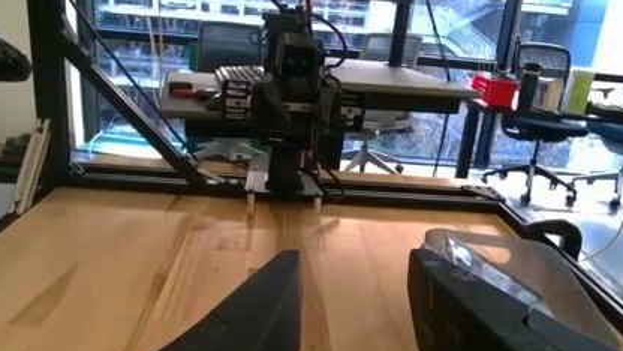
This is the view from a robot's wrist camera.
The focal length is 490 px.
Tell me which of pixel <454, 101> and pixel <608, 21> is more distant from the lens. Pixel <608, 21> is farther.
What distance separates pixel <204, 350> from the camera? That's 6.3 cm.
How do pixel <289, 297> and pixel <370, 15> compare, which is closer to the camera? The closer one is pixel <289, 297>.
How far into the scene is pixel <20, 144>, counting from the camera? 76.7 cm.
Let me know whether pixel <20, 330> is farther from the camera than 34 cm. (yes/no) yes
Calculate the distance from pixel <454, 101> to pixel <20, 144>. About 91.2 cm.
